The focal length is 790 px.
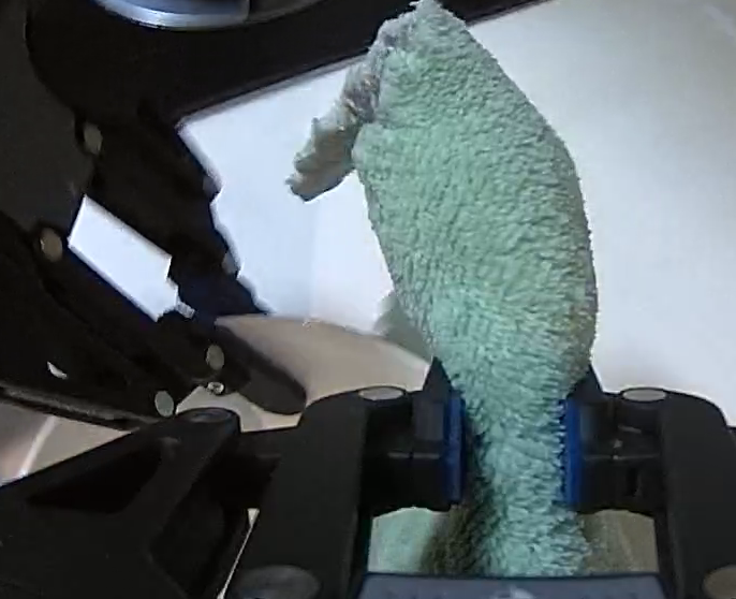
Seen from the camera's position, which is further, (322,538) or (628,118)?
(628,118)

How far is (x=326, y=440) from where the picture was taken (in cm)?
8.6

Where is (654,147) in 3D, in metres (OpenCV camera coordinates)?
(0.164, -0.085, 0.429)

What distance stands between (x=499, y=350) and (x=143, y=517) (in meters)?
0.060

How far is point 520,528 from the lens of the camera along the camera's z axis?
11.1cm

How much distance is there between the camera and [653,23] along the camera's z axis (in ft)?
1.626

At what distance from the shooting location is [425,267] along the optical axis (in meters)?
0.124

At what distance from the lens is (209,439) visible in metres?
0.086

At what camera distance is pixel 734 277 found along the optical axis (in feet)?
1.243

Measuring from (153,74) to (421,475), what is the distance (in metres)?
0.405

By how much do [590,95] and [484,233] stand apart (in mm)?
369

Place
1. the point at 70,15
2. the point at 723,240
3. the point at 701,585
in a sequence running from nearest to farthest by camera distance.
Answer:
the point at 701,585 → the point at 723,240 → the point at 70,15

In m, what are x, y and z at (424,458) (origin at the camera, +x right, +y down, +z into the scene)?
(0.006, 0.019, 0.093)

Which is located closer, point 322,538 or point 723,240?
point 322,538

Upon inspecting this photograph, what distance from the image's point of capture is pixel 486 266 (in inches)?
4.68

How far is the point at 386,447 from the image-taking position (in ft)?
0.310

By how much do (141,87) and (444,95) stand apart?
359 millimetres

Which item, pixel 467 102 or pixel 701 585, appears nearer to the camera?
pixel 701 585

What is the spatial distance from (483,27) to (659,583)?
0.472m

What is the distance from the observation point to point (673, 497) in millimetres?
72

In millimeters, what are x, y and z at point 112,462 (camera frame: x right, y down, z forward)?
(-28, 18, 82)

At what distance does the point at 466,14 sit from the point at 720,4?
18.3 centimetres

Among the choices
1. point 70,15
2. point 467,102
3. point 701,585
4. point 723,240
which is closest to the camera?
point 701,585
